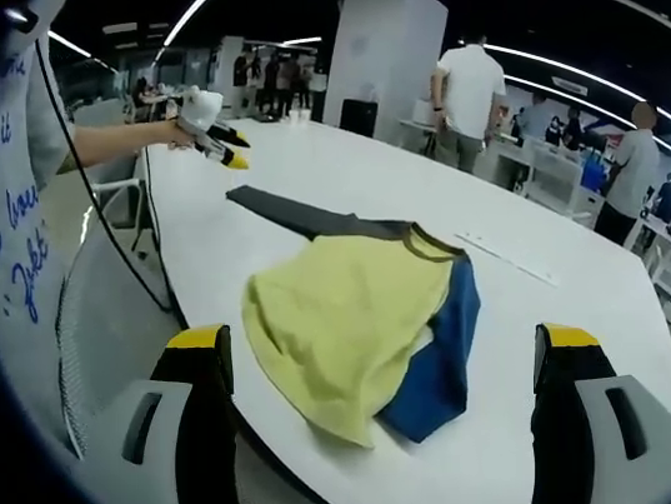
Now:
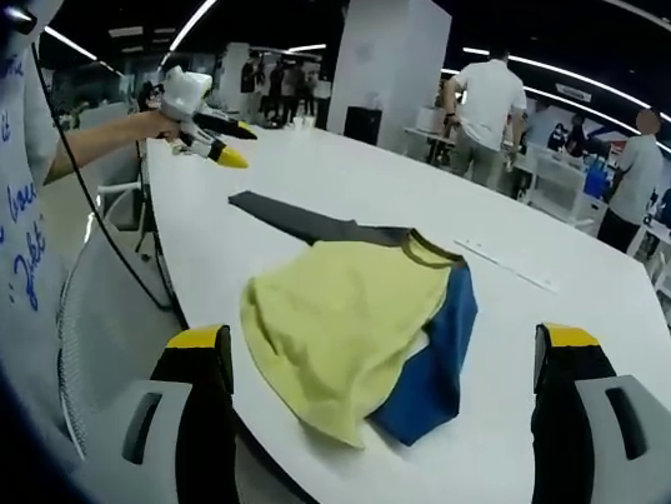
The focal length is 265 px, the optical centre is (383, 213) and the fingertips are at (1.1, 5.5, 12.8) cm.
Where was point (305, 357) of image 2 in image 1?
[310, 355]
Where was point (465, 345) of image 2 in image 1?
[470, 340]
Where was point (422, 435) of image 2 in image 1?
[431, 432]
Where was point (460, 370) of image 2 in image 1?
[465, 366]
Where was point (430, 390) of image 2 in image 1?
[437, 386]
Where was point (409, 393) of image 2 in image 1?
[415, 389]
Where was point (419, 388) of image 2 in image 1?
[425, 384]
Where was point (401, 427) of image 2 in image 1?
[409, 424]
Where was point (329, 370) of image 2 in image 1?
[335, 369]
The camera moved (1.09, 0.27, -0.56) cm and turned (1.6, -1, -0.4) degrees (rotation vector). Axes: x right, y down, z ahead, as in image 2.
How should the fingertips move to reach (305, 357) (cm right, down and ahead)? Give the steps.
Same point in image 1: (310, 355)
Lens distortion: too large to triangulate
Depth: about 26.8 cm
Right of the camera: about -9.1 cm
Down from the camera: about 16.8 cm
Offset = (right, down, depth) - fingertips = (-9.1, 16.8, 26.8) - (1.1, 5.5, 12.8) = (-10.2, 11.3, 14.0) cm
Between the fingers? no
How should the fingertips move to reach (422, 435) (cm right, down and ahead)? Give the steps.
Same point in image 1: (431, 432)
Lens distortion: too large to triangulate
Depth: about 19.3 cm
Right of the camera: about 3.9 cm
Down from the camera: about 22.3 cm
Offset = (right, down, depth) - fingertips = (3.9, 22.3, 19.3) - (1.1, 5.5, 12.8) = (2.8, 16.8, 6.5) cm
Between the fingers? no
